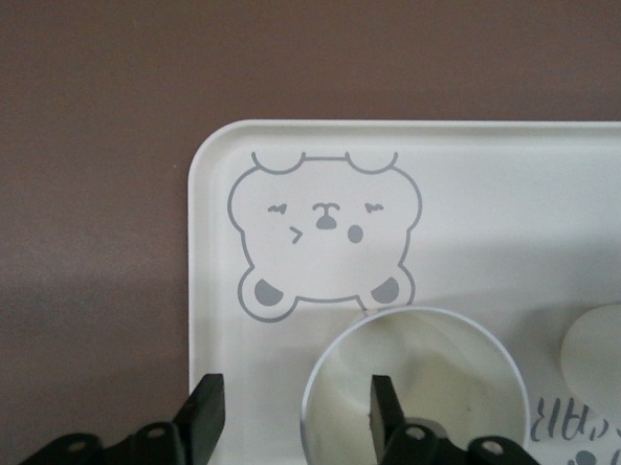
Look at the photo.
hand move to the tray at [197, 270] (mm): left: 54, up: 50, forward: 49
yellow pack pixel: yellow pack not found
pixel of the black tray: not in the image
